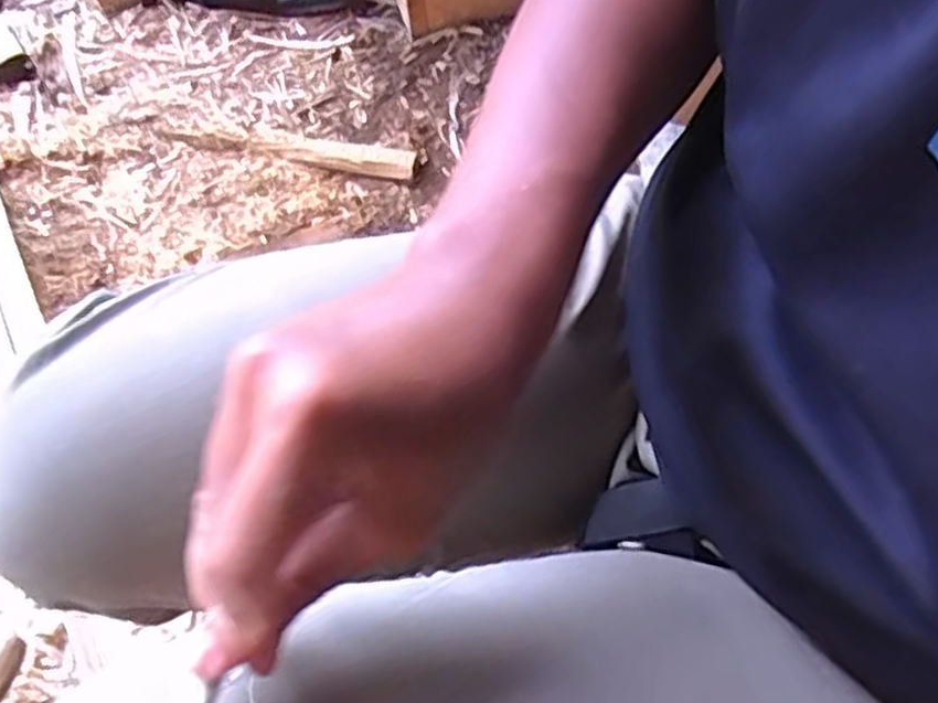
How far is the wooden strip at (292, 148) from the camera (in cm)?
91.5
